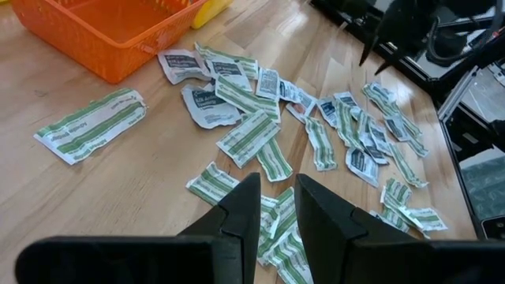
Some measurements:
<question>Is nudging the green-striped adhesive bandage packet at x=72, y=137 to the left in the camera frame the way to close the gap between it and the gripper?
1) no
2) yes</question>
<answer>1) no</answer>
<question>After giving the photo a quarter turn to the left, is the gripper below or above the green-striped adhesive bandage packet at x=72, y=137?
1) below
2) above</question>
<answer>2) above</answer>
